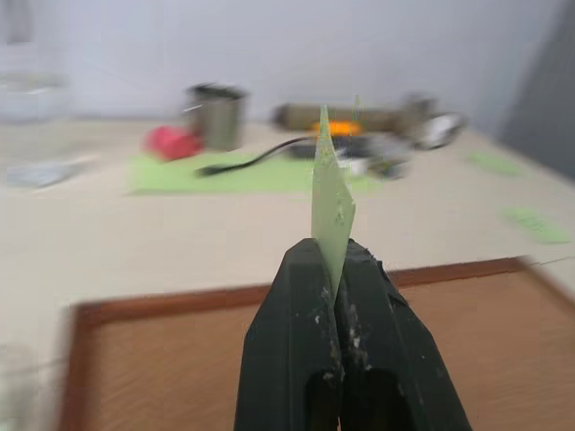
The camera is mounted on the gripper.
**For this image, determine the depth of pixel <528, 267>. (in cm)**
37.8 centimetres

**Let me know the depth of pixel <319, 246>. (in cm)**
8.5 centimetres

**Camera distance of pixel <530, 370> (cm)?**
26.2 centimetres

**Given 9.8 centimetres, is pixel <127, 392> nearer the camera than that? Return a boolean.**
False

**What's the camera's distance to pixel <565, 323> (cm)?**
31.4 centimetres

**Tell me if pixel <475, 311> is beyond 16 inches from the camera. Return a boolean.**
False

